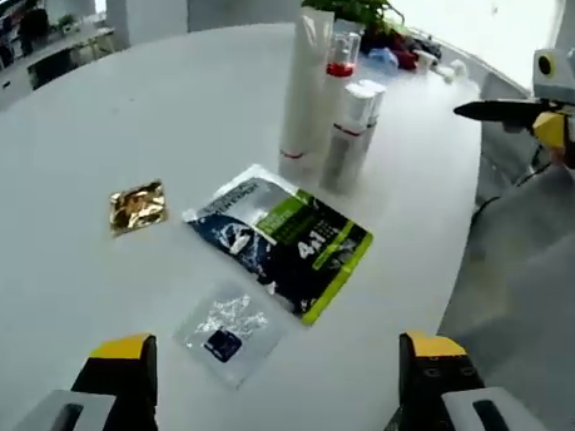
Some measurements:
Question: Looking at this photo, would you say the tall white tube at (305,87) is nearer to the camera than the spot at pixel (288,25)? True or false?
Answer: True.

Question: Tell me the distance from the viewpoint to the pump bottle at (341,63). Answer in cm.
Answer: 24.3 cm.

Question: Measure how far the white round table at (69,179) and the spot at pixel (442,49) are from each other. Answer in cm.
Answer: 232.8 cm.

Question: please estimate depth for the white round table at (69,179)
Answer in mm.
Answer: 264 mm.

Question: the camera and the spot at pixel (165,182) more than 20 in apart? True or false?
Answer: False.

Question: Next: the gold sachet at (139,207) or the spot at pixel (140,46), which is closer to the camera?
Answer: The gold sachet at (139,207).

